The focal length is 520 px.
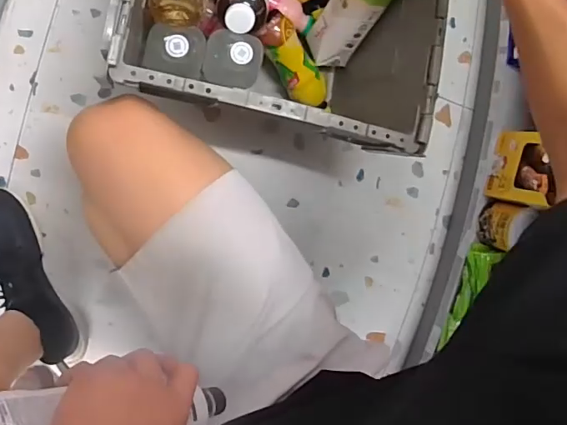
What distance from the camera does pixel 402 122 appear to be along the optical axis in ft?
2.187

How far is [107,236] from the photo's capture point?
568 mm

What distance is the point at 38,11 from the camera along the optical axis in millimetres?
747

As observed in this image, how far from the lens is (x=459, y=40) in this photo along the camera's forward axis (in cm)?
96.6

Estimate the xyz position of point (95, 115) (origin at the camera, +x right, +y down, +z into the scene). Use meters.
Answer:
(-0.217, -0.112, 0.562)

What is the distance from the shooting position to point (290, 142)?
0.891m

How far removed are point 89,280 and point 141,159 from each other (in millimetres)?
391

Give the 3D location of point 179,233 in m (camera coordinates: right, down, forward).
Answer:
(-0.109, 0.023, 0.531)

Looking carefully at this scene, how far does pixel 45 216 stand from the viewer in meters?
0.806

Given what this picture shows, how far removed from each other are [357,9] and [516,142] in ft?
1.232

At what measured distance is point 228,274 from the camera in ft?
1.724

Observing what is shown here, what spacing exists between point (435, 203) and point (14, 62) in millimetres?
830

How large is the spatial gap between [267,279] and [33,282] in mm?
399

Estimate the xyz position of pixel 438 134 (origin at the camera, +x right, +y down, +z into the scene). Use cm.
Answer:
(31.1, -14.5, 97.8)

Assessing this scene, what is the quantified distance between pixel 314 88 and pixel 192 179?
35.6 cm

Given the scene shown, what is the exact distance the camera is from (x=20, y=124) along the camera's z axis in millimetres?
769

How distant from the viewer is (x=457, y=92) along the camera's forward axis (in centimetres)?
98.1
